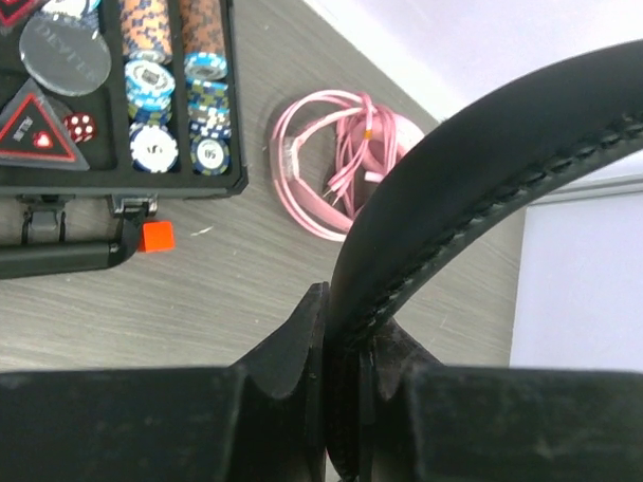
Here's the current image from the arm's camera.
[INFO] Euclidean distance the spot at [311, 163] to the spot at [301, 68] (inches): 4.7
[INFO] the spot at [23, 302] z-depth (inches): 14.4
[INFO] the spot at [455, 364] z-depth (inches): 29.2
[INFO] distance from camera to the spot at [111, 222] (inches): 16.2
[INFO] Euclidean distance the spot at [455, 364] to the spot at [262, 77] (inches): 20.9
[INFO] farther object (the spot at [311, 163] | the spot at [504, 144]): spot at [311, 163]
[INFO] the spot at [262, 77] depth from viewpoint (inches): 20.8
